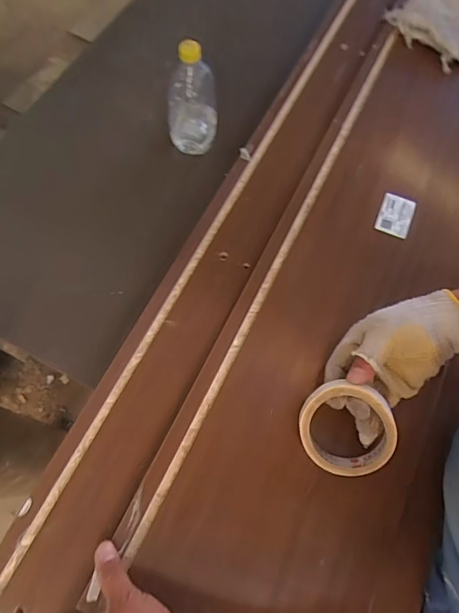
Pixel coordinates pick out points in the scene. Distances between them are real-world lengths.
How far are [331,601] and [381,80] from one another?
665 mm

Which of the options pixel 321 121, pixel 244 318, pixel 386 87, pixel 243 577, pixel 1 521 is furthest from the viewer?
pixel 1 521

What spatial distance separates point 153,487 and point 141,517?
0.03 meters

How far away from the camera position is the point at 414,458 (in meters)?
0.50

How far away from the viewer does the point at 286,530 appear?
45.5cm

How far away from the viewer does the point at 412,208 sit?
592 mm

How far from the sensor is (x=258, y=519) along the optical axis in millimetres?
459

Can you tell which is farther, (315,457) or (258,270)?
(258,270)

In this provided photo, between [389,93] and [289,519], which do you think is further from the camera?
[389,93]

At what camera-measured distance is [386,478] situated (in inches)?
19.20

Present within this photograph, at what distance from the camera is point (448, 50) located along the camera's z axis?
68.3 centimetres

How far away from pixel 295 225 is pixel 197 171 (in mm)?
339

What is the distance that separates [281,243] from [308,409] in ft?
0.72

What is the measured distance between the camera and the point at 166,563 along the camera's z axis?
43.5 cm

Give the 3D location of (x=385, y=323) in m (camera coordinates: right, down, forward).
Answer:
(0.156, 0.017, 0.453)

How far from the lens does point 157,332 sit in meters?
0.54

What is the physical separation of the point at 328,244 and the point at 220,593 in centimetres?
50.6

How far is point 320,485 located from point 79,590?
0.848ft

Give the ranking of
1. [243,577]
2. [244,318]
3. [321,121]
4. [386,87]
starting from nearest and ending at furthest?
[243,577] < [244,318] < [386,87] < [321,121]

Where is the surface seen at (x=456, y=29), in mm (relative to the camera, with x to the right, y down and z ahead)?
(354, -431, 708)

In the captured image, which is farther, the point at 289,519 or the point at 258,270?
the point at 258,270

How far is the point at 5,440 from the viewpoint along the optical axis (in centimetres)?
72.4

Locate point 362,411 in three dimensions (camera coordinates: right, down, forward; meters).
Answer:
(0.128, 0.101, 0.436)
